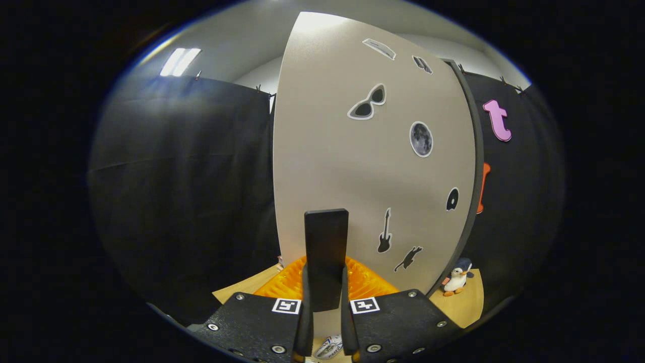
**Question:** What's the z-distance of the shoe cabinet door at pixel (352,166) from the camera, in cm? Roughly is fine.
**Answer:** About 14cm.

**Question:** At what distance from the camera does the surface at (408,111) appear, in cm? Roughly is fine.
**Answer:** About 14cm.

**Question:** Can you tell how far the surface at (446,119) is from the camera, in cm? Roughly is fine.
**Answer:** About 14cm.

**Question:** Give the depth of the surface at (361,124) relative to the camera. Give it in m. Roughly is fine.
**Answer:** About 0.13m.

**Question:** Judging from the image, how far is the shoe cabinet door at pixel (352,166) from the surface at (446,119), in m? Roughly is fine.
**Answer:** About 0.14m.

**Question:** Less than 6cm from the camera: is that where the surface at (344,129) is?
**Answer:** No.

